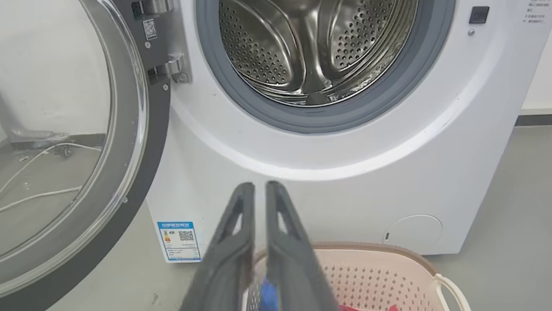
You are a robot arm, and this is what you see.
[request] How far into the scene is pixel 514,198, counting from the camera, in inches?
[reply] 34.0 inches
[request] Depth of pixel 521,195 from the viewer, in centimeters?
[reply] 87.1 centimeters
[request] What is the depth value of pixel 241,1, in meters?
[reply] 0.769 meters
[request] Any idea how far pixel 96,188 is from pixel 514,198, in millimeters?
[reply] 975 millimeters
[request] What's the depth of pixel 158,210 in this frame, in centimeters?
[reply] 58.5 centimeters
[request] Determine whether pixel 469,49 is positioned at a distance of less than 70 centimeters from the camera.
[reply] yes
